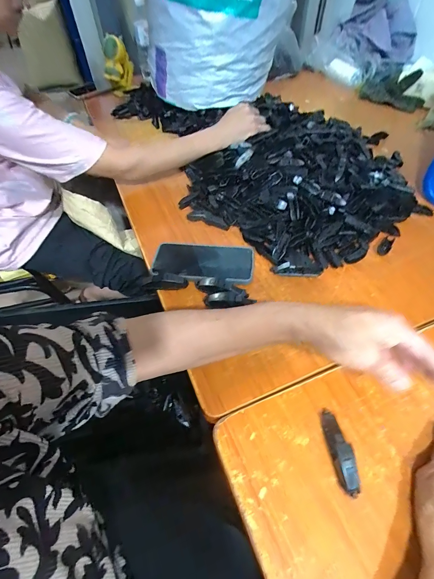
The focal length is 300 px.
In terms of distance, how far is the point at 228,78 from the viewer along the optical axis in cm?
69.8

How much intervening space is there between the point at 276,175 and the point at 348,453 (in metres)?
0.456

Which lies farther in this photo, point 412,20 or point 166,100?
point 412,20

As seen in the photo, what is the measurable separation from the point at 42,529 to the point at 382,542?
11.55 inches

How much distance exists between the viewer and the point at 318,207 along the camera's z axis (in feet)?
1.729

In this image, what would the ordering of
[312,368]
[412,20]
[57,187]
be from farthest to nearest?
[412,20] > [57,187] > [312,368]

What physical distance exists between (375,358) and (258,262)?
0.846 feet

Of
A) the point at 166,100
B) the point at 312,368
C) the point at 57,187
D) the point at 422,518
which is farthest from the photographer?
the point at 166,100

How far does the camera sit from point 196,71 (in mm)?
674

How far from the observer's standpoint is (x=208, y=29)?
0.638m

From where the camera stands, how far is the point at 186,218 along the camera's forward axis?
573 mm

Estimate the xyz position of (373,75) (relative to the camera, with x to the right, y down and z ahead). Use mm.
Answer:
(512, -699, 976)

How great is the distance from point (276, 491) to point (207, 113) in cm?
78.4

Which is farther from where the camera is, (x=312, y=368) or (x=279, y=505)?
(x=312, y=368)

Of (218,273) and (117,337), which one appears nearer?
(117,337)

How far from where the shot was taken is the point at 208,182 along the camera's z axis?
0.605m

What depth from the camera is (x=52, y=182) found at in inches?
26.30

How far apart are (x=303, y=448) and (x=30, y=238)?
726mm

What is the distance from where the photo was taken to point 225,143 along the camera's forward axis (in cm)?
64.1

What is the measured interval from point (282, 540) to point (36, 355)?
278 mm

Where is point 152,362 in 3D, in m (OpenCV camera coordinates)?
(-0.069, 0.079, 0.320)

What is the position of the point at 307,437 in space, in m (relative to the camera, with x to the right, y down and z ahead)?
(0.100, 0.164, 0.331)

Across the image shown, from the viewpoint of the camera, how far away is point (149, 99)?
83.1 cm
